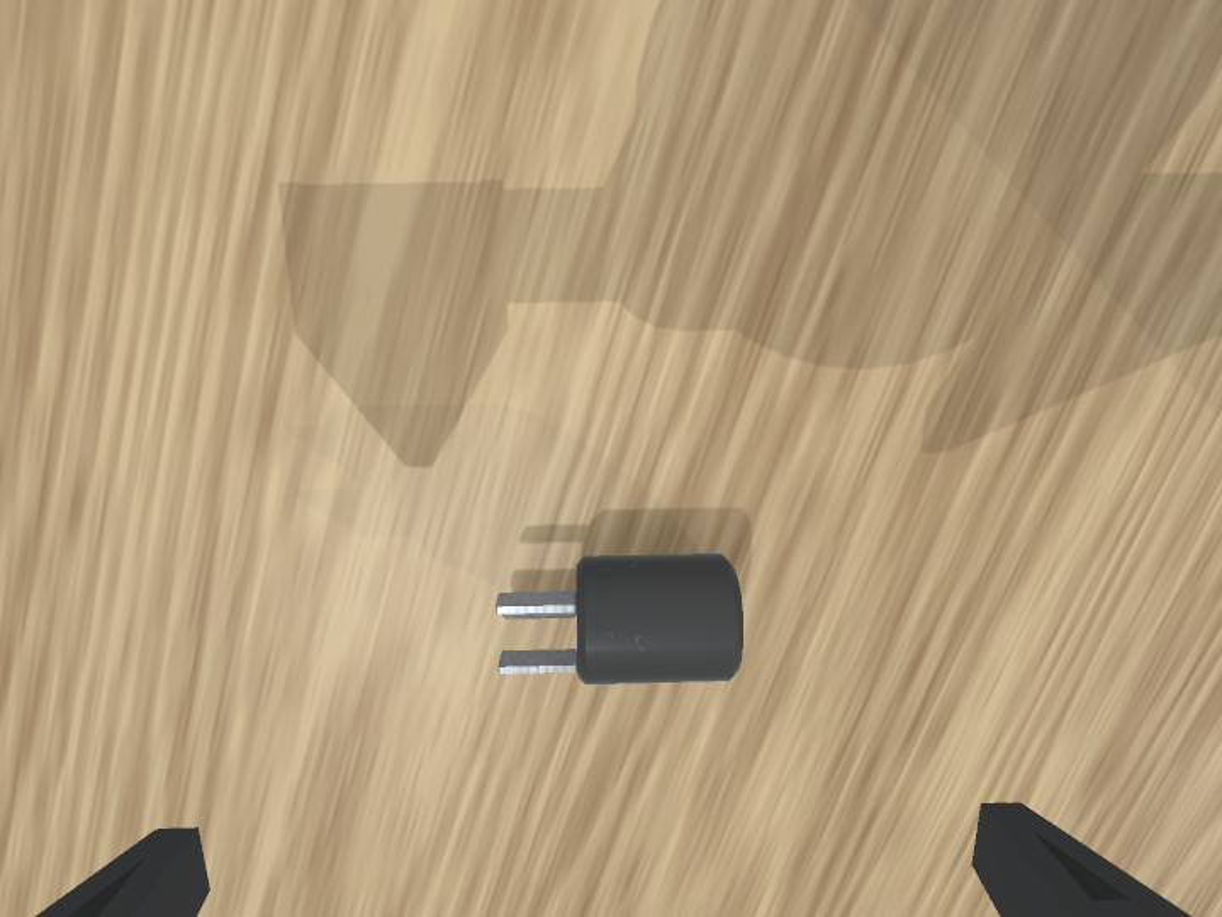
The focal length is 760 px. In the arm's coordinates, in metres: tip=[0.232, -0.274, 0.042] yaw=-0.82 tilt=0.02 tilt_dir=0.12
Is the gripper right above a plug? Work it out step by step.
Plug: at (639, 620)
Going straight down, the gripper lands at: (588, 638)
Gap right in the image ≈ 0.010 m
Gap up in the image ≈ 0.003 m
Image right, in the arm's axes = (cos(yaw), sin(yaw)) = (cos(-0.82), sin(-0.82)) = (0.682, -0.731)
Image up, in the arm's axes = (-sin(yaw), cos(yaw)) = (0.731, 0.682)
Move = gap right × image right + gap up × image up = 0.010 × (0.682, -0.731) + 0.003 × (0.731, 0.682) = (0.009, -0.005) m
New position = tip + move = (0.232, -0.274) + (0.009, -0.005) = (0.241, -0.279) m
Distance to move = √(0.009² + (-0.005)²) = 0.010 m
Lined up (within 0.02 m)? 0.010 < 0.02, so yes
